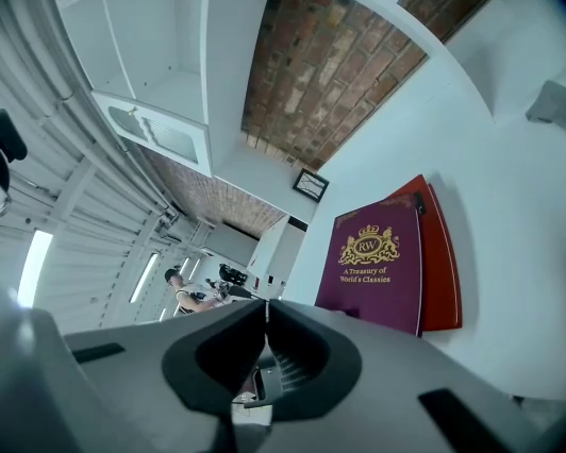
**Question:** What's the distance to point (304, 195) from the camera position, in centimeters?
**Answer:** 79.5

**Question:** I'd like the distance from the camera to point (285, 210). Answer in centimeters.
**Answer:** 75.5

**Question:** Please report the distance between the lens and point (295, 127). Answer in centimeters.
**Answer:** 66.0

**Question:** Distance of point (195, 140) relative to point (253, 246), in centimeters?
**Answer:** 246.3

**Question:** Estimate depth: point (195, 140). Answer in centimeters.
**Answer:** 46.2

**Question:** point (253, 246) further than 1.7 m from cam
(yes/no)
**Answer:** Yes.

